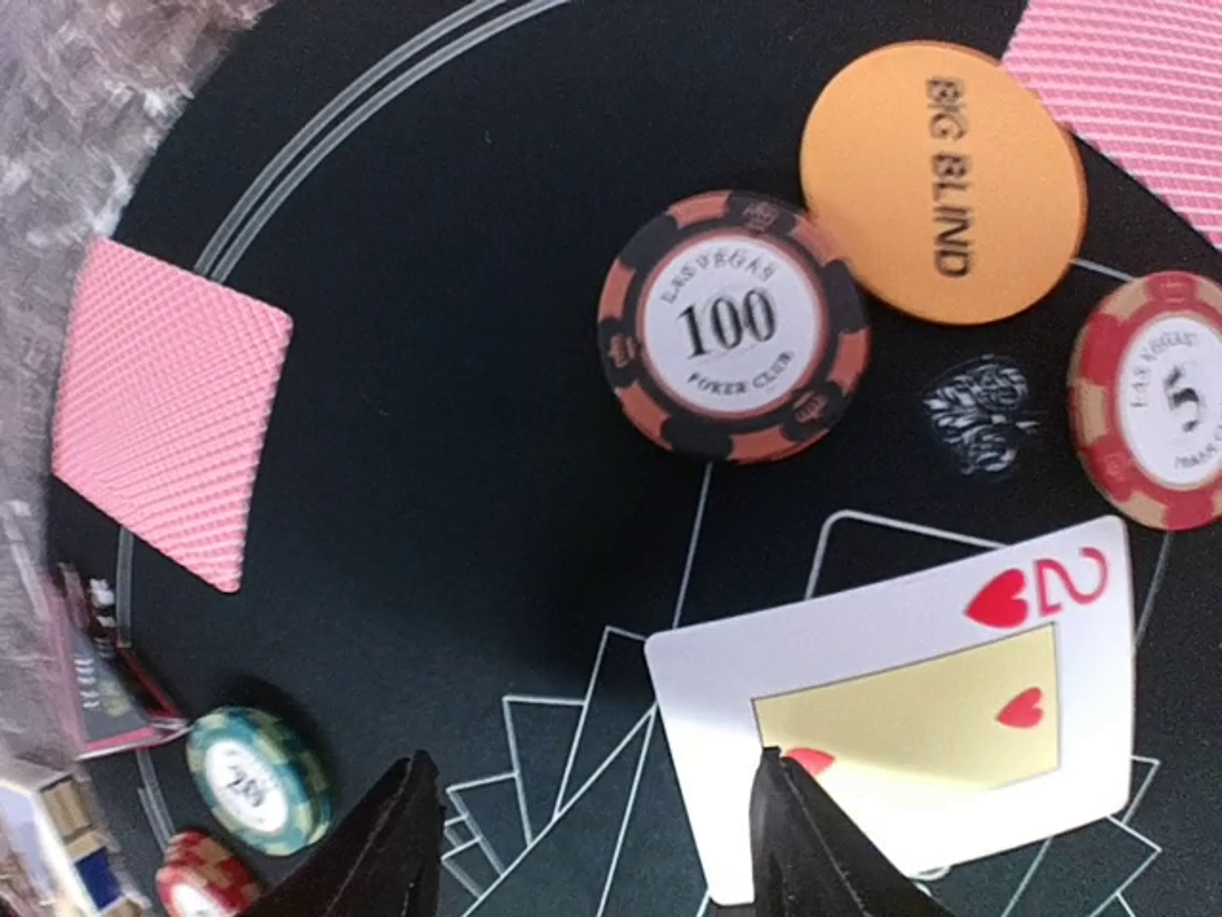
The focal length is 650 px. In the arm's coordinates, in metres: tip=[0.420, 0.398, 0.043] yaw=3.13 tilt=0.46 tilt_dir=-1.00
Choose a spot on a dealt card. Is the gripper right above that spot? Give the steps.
Dealt card: at (951, 698)
Where the gripper would land: (625, 733)
Gap right in the picture ≈ 0.059 m
Gap up in the picture ≈ 0.010 m
Picture right, in the arm's axes = (cos(yaw), sin(yaw)) = (cos(3.13), sin(3.13)) = (-1.000, 0.012)
Picture up, in the arm's axes = (-sin(yaw), cos(yaw)) = (-0.012, -1.000)
Move = gap right · picture right + gap up · picture up = 0.059 · (-1.000, 0.012) + 0.010 · (-0.012, -1.000) = (-0.059, -0.009) m
Goal = tip + move = (0.420, 0.398) + (-0.059, -0.009) = (0.361, 0.389) m
Length of the move = √((-0.059)² + (-0.009)²) = 0.060 m
Lined up (within 0.02 m)? 0.060 ≥ 0.02, so no
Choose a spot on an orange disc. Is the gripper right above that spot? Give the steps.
Orange disc: at (944, 180)
Where the gripper would land: (625, 733)
Gap right in the picture ≈ 0.054 m
Gap up in the picture ≈ 0.096 m
Picture right, in the arm's axes = (cos(yaw), sin(yaw)) = (cos(3.13), sin(3.13)) = (-1.000, 0.012)
Picture up, in the arm's axes = (-sin(yaw), cos(yaw)) = (-0.012, -1.000)
Move = gap right · picture right + gap up · picture up = 0.054 · (-1.000, 0.012) + 0.096 · (-0.012, -1.000) = (-0.055, -0.095) m
Goal = tip + move = (0.420, 0.398) + (-0.055, -0.095) = (0.365, 0.303) m
Length of the move = √((-0.055)² + (-0.095)²) = 0.110 m
Lined up (within 0.02 m)? 0.110 ≥ 0.02, so no
